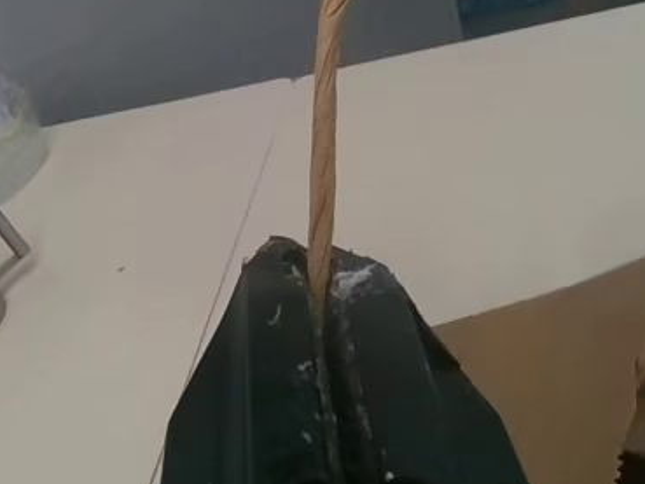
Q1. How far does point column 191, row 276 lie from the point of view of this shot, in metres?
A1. 0.460 m

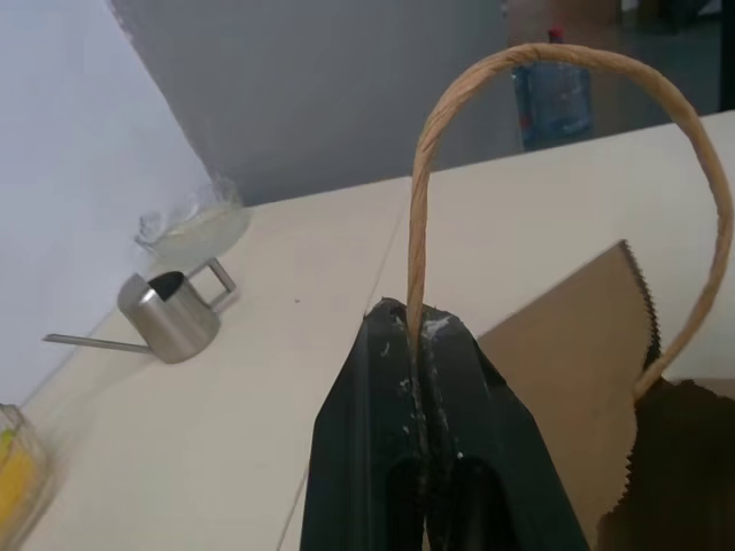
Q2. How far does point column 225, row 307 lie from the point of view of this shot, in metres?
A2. 0.535 m

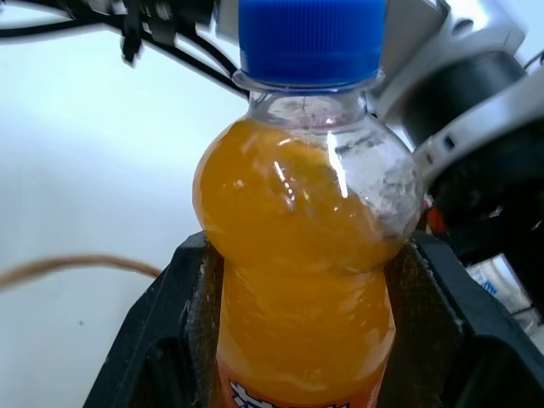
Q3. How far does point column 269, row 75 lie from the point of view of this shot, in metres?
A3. 0.063 m

